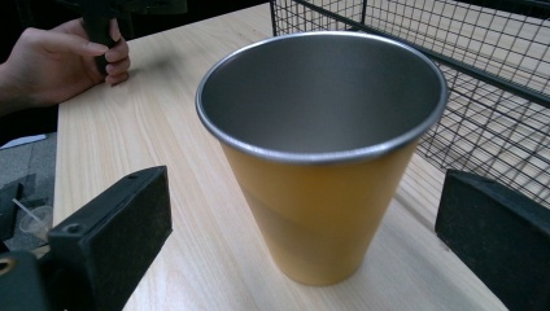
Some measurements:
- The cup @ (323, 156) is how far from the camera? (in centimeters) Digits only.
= 7
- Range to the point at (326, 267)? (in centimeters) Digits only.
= 13
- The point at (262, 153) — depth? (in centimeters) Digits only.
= 7
